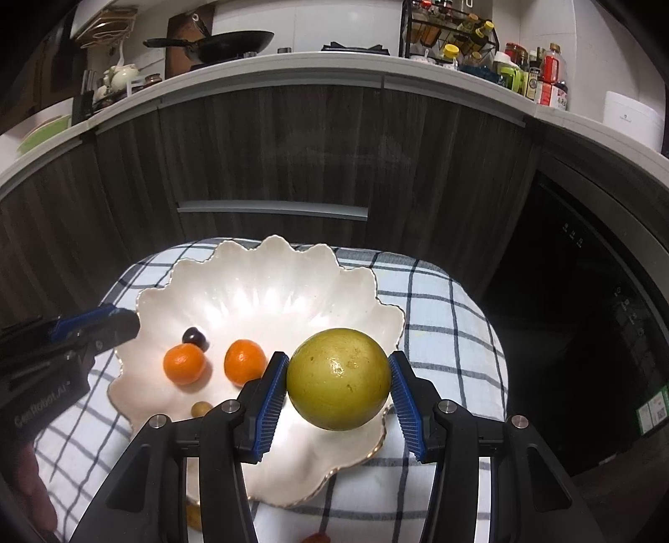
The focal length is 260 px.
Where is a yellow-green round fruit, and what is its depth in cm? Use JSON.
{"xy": [339, 378], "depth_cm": 9.3}
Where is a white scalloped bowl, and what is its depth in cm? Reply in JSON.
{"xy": [259, 288], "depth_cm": 30.9}
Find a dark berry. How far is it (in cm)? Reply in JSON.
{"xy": [194, 336], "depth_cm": 24.4}
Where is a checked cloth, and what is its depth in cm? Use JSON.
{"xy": [438, 300], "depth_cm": 33.1}
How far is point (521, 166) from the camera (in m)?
0.474
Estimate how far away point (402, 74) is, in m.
0.386
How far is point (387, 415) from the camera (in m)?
0.222
